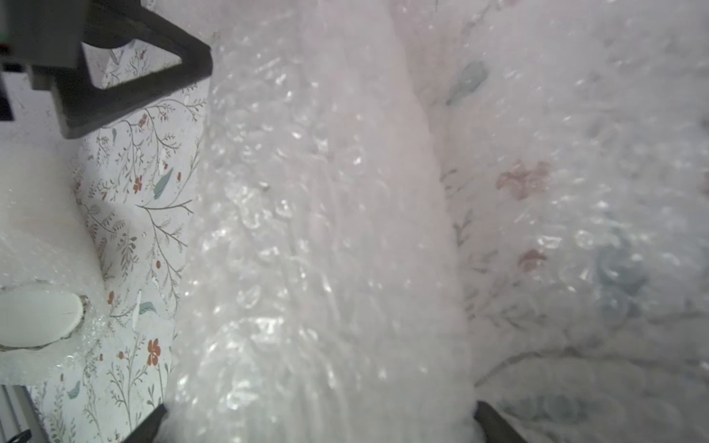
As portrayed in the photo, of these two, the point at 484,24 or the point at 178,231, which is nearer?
the point at 484,24

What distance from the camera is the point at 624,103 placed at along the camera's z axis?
12.0 cm

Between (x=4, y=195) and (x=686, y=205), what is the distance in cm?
48.6

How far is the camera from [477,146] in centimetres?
14.2

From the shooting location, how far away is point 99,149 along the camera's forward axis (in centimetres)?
39.2

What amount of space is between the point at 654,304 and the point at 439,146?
88mm

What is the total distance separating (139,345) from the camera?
235 mm

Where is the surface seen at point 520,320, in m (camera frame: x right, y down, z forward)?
(0.058, 0.033, 0.117)

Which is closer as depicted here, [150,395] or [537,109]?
[537,109]

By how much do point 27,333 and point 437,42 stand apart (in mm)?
364

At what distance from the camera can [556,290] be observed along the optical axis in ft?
0.376

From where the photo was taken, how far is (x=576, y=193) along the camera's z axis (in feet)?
0.392

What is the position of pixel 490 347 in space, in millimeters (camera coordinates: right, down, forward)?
(49, 43, 119)

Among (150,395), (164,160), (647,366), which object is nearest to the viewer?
(647,366)

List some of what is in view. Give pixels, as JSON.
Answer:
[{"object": "wrapped vase", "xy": [315, 207]}]

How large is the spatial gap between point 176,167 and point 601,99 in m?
0.287

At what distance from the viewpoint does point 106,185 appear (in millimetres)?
349

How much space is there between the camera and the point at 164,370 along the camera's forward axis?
211 mm
